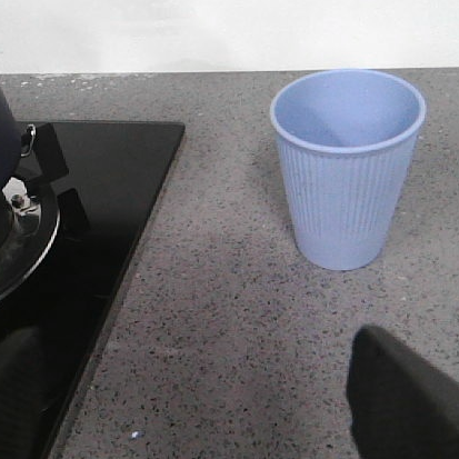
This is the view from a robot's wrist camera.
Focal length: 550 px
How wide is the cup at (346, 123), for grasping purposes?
About 7.3 centimetres.
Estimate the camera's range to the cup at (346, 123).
About 34.1 centimetres.
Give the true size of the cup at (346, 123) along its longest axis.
About 11.9 centimetres.
